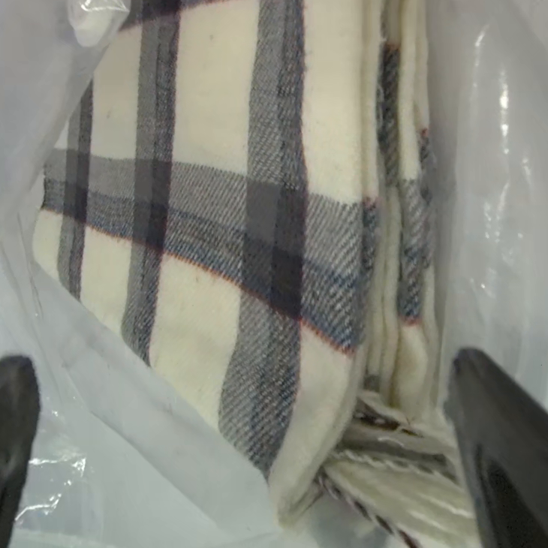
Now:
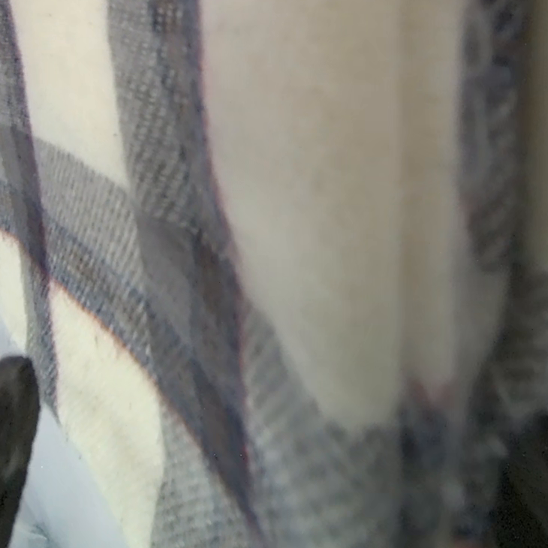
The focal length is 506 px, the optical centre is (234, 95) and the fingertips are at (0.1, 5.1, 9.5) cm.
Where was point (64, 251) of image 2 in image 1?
[183, 228]
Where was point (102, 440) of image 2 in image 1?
[187, 352]
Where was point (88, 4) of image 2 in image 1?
[238, 87]
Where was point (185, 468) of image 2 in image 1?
[253, 329]
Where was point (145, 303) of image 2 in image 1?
[244, 234]
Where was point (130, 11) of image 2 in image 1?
[265, 89]
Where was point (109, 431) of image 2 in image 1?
[195, 342]
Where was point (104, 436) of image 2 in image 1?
[190, 348]
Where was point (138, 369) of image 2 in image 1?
[229, 283]
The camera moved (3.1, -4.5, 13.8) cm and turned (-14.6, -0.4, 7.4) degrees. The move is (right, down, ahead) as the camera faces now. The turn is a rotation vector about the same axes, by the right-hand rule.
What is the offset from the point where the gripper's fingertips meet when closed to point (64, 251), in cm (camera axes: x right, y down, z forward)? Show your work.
Match in image 1: (183, 228)
Lens distortion: small
Corrected for the turn = (183, 228) rotated by (14.6, 0.4, -7.4) degrees = (197, 101)
Disparity in y = 101 − 251 = -150 px
Pixels from centre = 101 − 95 = 6 px
Depth = (focal length × move down − pixels from centre × move ahead) / disparity = (506 × (-4.5) − 6 × 13.8) / (-150) = (-2277 − 82.8) / (-150) = -2359.8 / (-150) = 15.7 cm
Right of the camera ≈ -5.3 cm
Down from the camera ≈ 4.5 cm
Offset = (right, down, depth) − fingertips = (-5.3, 4.5, 15.7) − (0.1, 5.1, 9.5) = (-5.4, -0.6, 6.2) cm
If I closed now, would that point be between the fingertips? no
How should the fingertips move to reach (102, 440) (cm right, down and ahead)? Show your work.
Match in image 1: (187, 352)
Lens distortion: small
Corrected for the turn = (187, 352) rotated by (14.6, 0.4, -7.4) degrees = (217, 209)
Disparity in y = 209 − 440 = -231 px
Pixels from centre = 209 − 95 = 114 px
Depth = (focal length × move down − pixels from centre × move ahead) / disparity = (506 × (-4.5) − 114 × 13.8) / (-231) = (-2277 − 1573.2) / (-231) = -3850.2 / (-231) = 16.7 cm
Right of the camera ≈ -4.4 cm
Down from the camera ≈ 10.7 cm
Offset = (right, down, depth) − fingertips = (-4.4, 10.7, 16.7) − (0.1, 5.1, 9.5) = (-4.5, 5.6, 7.2) cm
If I closed now, would that point be between the fingertips? no
